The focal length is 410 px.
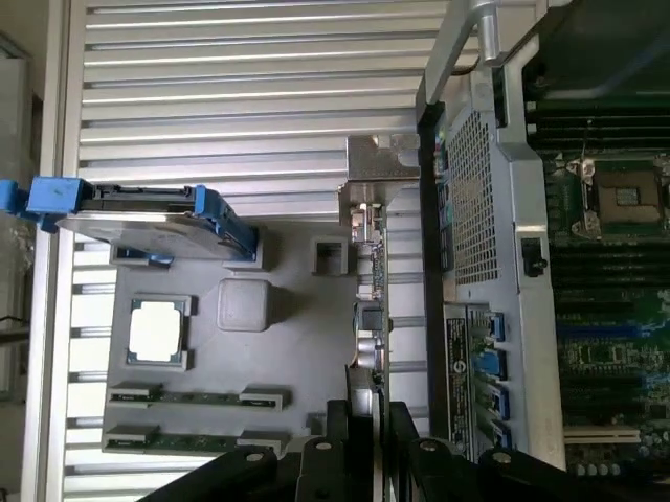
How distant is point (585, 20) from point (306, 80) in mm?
230

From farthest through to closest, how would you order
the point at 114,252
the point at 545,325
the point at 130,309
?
the point at 130,309
the point at 114,252
the point at 545,325

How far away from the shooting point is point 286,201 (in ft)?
1.244

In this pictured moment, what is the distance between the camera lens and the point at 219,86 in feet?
1.295

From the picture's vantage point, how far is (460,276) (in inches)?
11.59

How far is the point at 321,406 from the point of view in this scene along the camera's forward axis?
0.351m

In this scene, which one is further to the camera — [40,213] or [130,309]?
[130,309]

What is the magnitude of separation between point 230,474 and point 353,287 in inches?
11.07

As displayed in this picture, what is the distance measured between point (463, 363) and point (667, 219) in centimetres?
21.8

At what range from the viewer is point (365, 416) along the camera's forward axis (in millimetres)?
120

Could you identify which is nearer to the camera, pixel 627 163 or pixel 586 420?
pixel 586 420

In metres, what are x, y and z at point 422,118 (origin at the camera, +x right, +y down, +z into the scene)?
(0.077, -0.120, 0.359)

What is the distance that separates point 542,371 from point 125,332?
12.79 inches

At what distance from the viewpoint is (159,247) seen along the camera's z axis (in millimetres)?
308

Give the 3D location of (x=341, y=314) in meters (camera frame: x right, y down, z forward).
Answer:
(0.007, 0.051, 0.360)

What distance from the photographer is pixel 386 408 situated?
4.71 inches

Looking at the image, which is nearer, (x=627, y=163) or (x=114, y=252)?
(x=114, y=252)

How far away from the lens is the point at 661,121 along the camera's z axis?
0.361 metres

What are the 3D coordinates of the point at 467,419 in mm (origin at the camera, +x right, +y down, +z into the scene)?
(104, 127, 318)

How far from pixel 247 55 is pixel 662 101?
38.2cm

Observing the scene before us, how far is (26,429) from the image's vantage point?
356 millimetres

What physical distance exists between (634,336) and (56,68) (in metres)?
0.584

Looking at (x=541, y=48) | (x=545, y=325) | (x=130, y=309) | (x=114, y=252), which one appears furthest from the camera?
(x=130, y=309)
